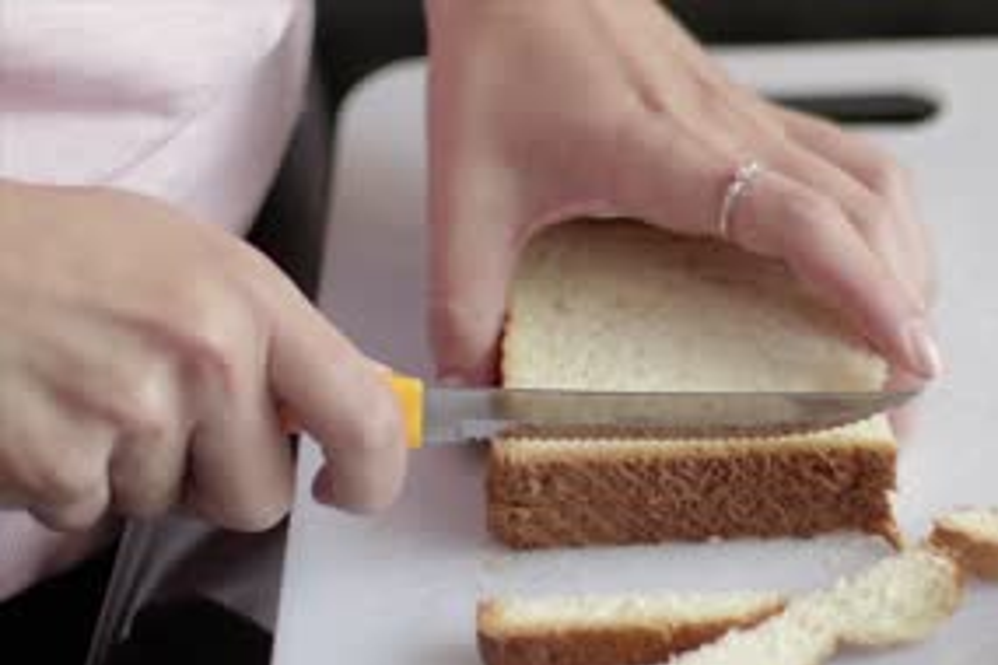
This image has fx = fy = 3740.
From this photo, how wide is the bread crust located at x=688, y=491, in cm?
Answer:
Just about 2.2 cm.
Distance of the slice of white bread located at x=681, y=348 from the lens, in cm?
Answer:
Roughly 95.1 cm.
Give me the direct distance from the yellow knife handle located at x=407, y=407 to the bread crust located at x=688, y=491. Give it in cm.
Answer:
The distance is about 7.4 cm.
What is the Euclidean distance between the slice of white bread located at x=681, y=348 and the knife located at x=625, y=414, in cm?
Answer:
It comes to 4.1 cm.
